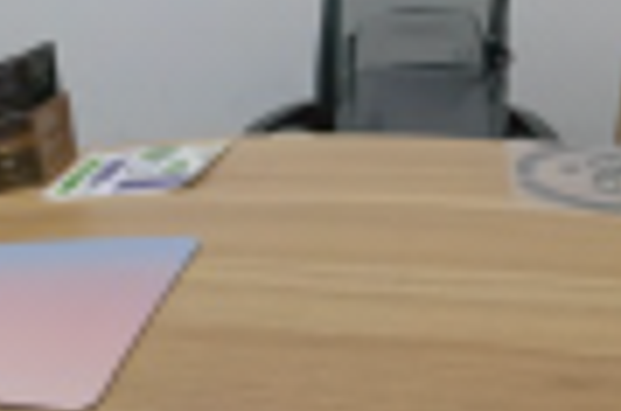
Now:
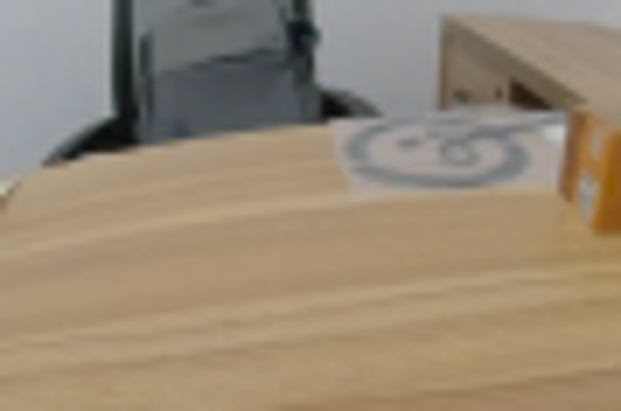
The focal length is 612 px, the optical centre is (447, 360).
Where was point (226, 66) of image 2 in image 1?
[424, 73]
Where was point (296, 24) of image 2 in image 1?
[491, 44]
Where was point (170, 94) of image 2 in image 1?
[371, 89]
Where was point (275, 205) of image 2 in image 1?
[451, 200]
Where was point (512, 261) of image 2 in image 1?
out of view
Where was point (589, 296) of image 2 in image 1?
out of view
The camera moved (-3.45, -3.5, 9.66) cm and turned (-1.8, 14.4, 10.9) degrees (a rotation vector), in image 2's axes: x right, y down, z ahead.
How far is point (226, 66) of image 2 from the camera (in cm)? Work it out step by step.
In image 1: (424, 73)
Lens distortion: too large to triangulate
Depth ≈ 98.0 cm
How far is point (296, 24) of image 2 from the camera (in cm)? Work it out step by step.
In image 1: (491, 44)
Lens distortion: too large to triangulate
Depth ≈ 102.6 cm
